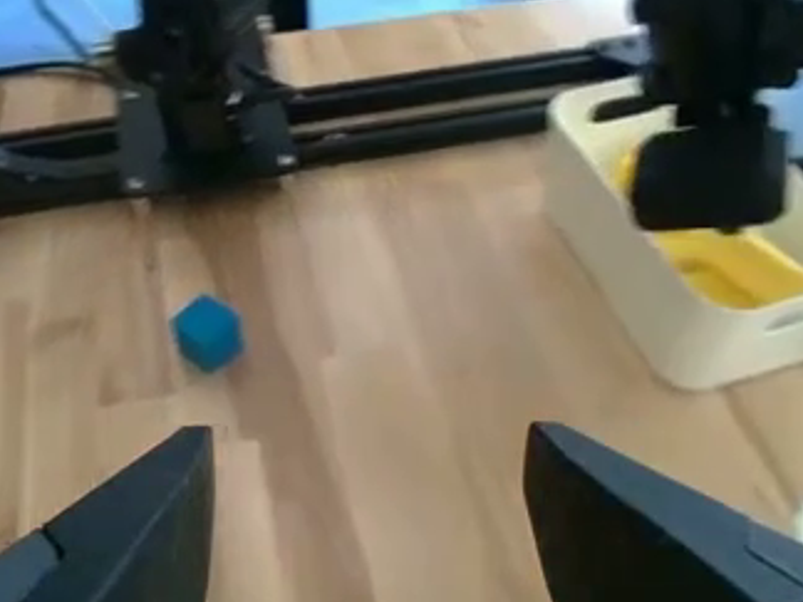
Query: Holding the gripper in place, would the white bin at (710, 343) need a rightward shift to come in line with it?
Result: No.
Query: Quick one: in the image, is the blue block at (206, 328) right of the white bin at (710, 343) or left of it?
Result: Left.
